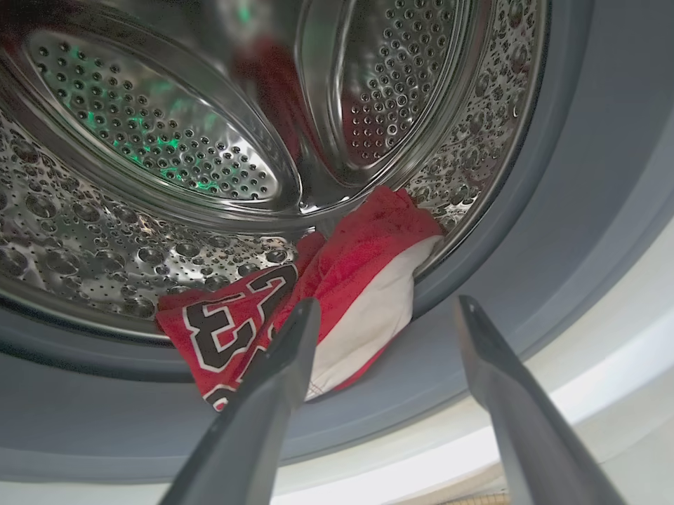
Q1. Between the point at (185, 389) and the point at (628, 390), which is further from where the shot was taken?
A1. The point at (185, 389).

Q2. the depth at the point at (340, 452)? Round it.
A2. ~16 centimetres.

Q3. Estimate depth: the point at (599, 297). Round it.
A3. ~11 centimetres.

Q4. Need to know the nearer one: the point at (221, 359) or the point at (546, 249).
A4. The point at (546, 249).

